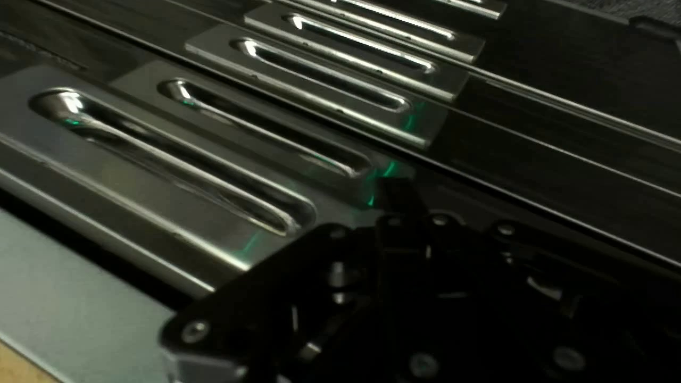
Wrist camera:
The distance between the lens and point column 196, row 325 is 0.08m.
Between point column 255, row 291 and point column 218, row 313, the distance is 0.01m.
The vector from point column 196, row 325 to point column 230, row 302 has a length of 0.01m.
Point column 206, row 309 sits 0.09m from the camera.
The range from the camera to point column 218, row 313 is 0.09m.
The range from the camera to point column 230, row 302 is 0.09m.
